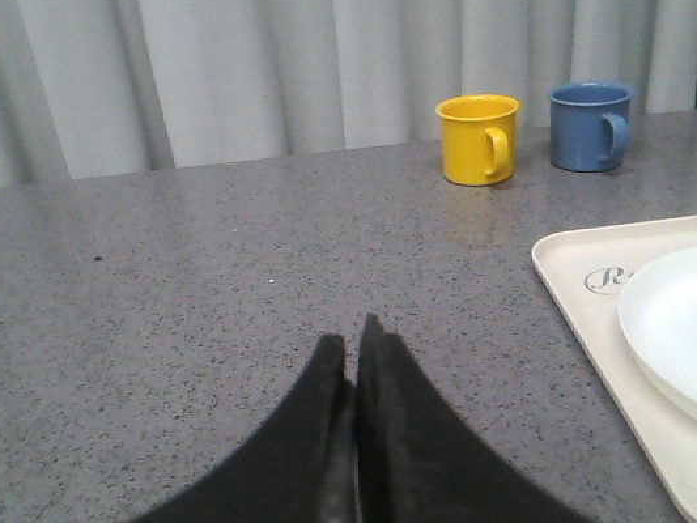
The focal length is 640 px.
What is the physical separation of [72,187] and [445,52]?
444mm

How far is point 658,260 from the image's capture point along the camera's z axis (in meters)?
0.410

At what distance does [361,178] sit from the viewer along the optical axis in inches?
26.03

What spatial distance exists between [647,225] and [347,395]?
0.432 m

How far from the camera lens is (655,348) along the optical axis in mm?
366

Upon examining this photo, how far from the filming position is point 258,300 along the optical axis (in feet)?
1.536

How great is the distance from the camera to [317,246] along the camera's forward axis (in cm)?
53.4

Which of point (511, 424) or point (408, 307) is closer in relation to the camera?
point (511, 424)

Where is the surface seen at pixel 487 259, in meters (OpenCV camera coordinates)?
(0.105, -0.002, 0.483)

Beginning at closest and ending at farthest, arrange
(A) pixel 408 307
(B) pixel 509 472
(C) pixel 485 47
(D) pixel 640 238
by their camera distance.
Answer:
1. (B) pixel 509 472
2. (A) pixel 408 307
3. (D) pixel 640 238
4. (C) pixel 485 47

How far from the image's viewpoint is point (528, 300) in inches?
16.89

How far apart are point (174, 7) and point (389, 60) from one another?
232mm

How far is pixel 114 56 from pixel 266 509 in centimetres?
70.7

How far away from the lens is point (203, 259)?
21.04 inches

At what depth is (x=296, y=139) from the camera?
0.750 meters

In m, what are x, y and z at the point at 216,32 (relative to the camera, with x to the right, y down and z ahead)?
(-0.139, -0.242, 0.673)

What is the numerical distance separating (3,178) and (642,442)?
2.333ft

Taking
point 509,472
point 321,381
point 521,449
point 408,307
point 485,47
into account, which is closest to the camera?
point 509,472

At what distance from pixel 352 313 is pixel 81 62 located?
1.471 feet

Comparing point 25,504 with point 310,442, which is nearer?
point 310,442

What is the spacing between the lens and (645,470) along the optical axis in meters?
0.298

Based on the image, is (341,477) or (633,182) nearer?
(341,477)

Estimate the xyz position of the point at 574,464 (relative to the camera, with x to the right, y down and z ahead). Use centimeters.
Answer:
(10.6, 9.5, 30.6)
